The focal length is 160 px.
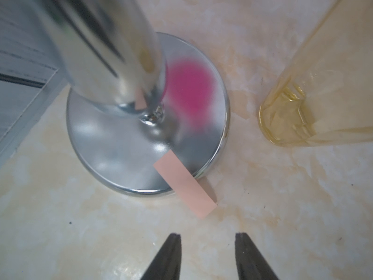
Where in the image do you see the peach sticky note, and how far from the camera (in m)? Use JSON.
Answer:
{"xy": [185, 185], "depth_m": 0.140}

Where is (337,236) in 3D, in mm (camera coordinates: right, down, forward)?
(156, 93, 143)

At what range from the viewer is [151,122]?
0.14 m

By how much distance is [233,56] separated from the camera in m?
0.18

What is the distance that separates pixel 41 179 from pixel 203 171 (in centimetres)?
15.3

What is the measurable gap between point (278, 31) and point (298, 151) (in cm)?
13.3

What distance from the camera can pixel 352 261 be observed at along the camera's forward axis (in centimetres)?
13.9

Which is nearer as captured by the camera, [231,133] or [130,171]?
[130,171]

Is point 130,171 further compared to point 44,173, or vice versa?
point 44,173

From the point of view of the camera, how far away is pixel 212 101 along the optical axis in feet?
0.50

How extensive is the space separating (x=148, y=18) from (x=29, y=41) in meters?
0.12

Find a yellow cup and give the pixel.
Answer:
(313, 97)

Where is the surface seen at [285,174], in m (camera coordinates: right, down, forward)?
(0.104, 0.034, 0.154)

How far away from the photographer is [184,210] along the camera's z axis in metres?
0.15

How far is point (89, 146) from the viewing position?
14.8 cm

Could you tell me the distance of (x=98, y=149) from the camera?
5.78 inches

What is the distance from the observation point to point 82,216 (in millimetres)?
155

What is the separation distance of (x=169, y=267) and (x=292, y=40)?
0.773 ft

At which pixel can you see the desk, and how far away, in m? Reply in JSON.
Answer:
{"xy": [290, 206], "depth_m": 0.149}
